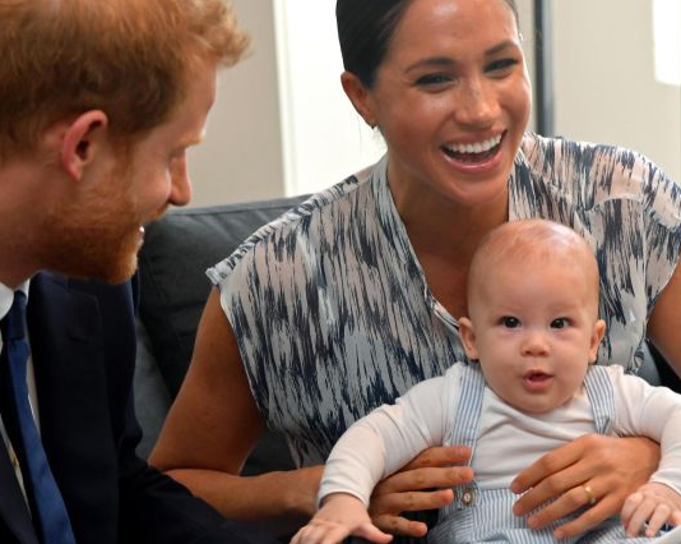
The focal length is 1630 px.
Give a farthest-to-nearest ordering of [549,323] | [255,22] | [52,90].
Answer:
1. [255,22]
2. [549,323]
3. [52,90]

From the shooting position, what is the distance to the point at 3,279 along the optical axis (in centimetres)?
176

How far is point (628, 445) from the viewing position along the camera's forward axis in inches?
80.4

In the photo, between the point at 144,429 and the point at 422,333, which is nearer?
the point at 422,333

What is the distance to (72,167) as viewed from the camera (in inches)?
65.4

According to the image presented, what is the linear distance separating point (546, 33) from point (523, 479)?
8.91ft

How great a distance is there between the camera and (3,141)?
65.3 inches

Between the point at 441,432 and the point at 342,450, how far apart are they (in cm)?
14

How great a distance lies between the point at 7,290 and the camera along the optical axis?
1.76 metres

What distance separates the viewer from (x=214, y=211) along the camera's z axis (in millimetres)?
2978

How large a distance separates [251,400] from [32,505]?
587mm

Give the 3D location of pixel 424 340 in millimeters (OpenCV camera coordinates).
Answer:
(115, 94, 2241)

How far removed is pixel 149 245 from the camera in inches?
114

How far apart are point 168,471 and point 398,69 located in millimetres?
697

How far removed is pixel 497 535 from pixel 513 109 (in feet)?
1.81

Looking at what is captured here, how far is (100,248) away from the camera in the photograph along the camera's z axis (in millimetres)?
1717

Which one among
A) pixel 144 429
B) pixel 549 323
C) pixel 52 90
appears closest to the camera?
pixel 52 90

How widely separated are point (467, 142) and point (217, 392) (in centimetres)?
53

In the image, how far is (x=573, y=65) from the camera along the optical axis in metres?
5.04

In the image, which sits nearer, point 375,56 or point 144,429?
point 375,56

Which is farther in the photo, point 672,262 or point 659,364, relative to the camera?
point 659,364

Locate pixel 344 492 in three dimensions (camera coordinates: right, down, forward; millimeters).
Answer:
(6, 273, 2026)

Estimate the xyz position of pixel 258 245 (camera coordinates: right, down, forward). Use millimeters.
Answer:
(-116, -37, 2309)
